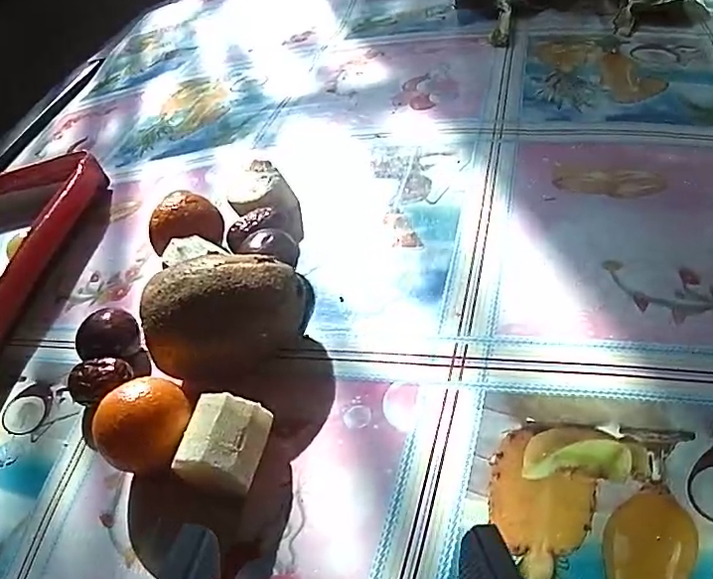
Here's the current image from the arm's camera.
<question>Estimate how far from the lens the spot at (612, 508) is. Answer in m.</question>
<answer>0.16 metres.</answer>
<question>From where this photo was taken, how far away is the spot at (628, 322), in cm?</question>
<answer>21 centimetres.</answer>
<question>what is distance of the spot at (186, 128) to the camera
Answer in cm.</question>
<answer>42 centimetres.</answer>
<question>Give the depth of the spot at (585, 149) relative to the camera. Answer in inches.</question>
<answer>11 inches.</answer>
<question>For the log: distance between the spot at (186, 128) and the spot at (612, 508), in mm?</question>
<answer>374 millimetres.</answer>
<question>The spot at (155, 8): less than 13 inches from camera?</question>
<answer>No.</answer>
